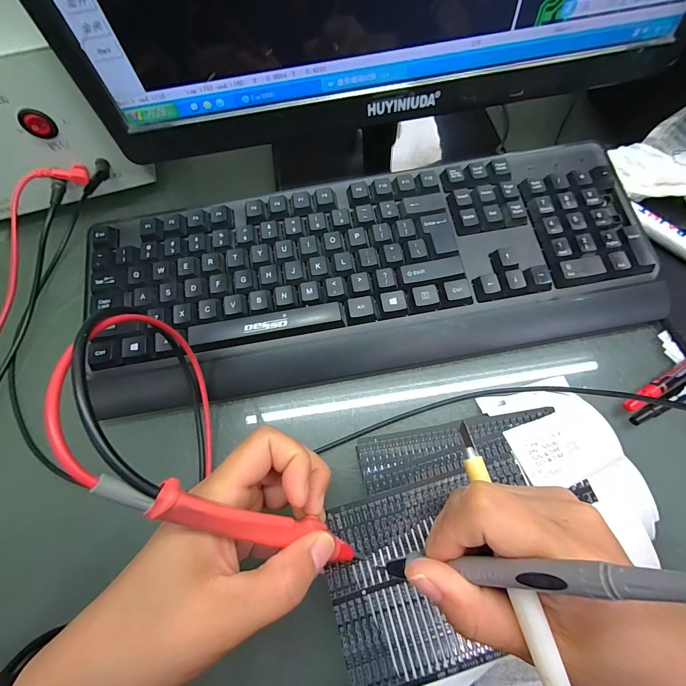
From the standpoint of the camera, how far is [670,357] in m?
0.23

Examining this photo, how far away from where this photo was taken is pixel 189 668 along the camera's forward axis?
12.0 centimetres

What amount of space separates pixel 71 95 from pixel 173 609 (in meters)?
0.35

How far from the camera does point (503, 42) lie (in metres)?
0.22

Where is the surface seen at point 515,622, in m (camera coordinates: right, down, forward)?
(0.068, 0.110, 0.123)

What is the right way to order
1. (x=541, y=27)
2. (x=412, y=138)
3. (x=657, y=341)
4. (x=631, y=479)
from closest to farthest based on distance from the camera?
(x=631, y=479) < (x=541, y=27) < (x=657, y=341) < (x=412, y=138)

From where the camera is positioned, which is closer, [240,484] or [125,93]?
[240,484]

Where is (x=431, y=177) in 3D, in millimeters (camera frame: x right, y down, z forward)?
(73, -136, 258)

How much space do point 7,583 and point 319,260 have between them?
0.34 meters

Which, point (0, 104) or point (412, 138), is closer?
point (0, 104)

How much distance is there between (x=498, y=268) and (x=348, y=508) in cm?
20.1

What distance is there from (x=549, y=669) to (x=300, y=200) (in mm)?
296

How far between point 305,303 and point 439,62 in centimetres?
20.1

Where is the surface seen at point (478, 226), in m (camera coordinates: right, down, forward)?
(0.107, -0.093, 0.248)

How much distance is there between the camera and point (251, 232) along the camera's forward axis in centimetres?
25.2

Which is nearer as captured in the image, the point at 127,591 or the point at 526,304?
the point at 127,591

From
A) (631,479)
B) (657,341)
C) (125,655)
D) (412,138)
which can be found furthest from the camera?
(412,138)

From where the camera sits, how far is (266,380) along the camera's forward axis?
0.781 feet

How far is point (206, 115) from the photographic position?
0.24 metres

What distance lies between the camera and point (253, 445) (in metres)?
0.16

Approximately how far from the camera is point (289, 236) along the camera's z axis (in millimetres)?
250

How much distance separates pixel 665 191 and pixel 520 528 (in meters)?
0.33

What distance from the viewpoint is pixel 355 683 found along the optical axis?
164 millimetres
